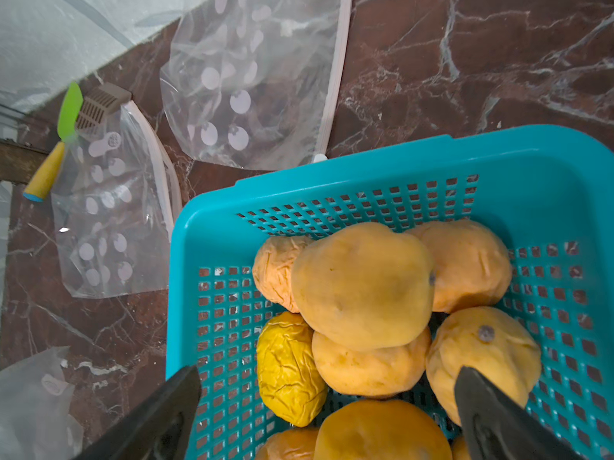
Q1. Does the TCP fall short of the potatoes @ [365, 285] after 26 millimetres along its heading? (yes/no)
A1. yes

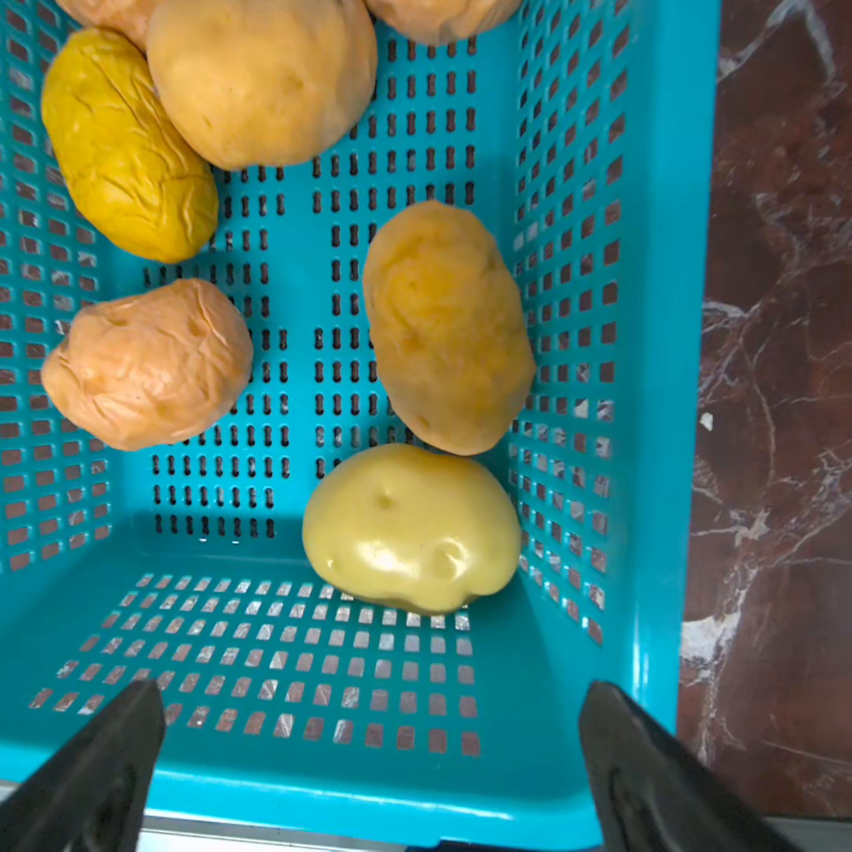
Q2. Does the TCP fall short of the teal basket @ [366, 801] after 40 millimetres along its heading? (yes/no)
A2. no

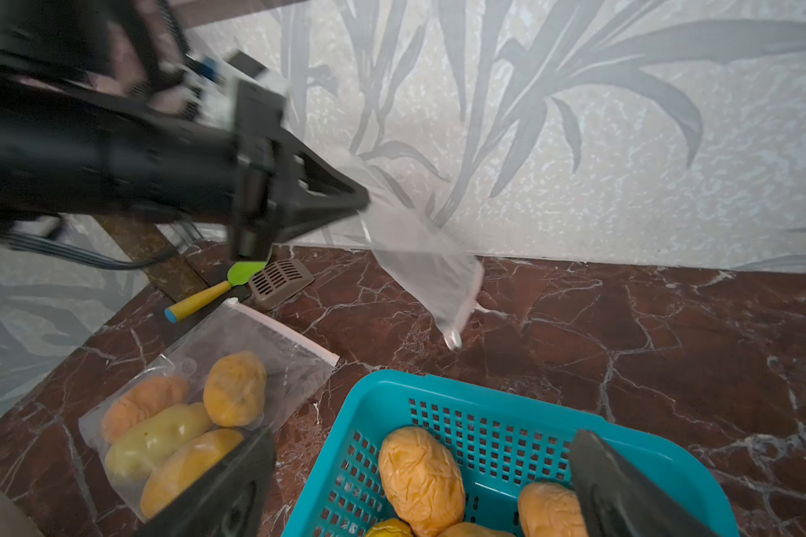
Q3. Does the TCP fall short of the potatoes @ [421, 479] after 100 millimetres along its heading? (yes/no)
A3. no

